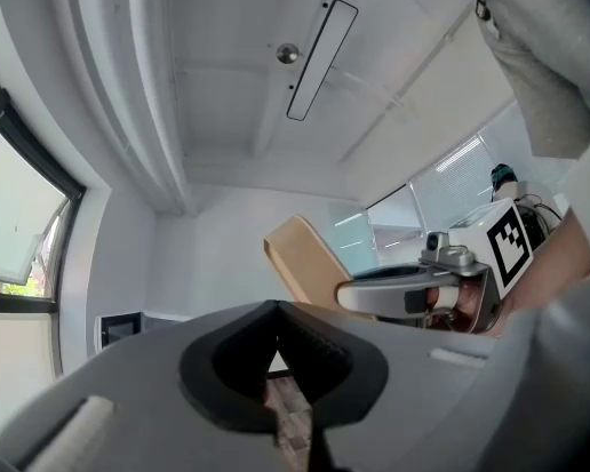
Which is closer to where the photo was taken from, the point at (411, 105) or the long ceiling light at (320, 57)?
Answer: long ceiling light at (320, 57)
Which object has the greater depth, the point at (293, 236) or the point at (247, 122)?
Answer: point at (247, 122)
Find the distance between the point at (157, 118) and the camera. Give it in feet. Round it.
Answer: 2
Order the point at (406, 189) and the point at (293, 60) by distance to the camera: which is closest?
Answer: point at (293, 60)
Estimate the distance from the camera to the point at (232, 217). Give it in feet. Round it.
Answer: 7
